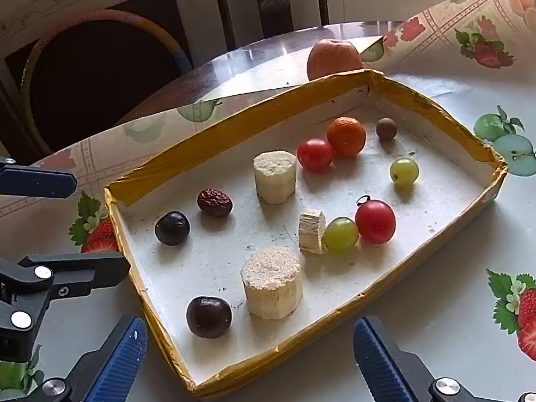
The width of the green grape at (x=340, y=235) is 2.5 centimetres.
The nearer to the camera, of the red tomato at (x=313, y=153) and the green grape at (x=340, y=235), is the green grape.
